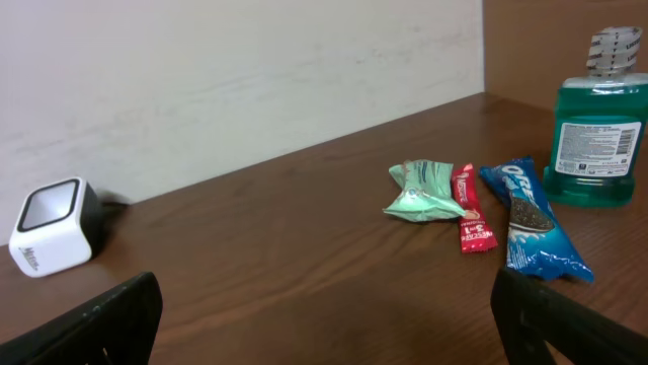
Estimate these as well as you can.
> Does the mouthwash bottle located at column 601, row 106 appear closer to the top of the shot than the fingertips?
Yes.
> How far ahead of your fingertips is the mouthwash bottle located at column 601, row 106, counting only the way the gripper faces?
23.0 cm.
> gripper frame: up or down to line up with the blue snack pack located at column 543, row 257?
Down.
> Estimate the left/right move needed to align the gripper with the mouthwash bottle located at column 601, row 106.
25.6 cm right.
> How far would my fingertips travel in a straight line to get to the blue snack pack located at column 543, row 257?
25.9 cm.
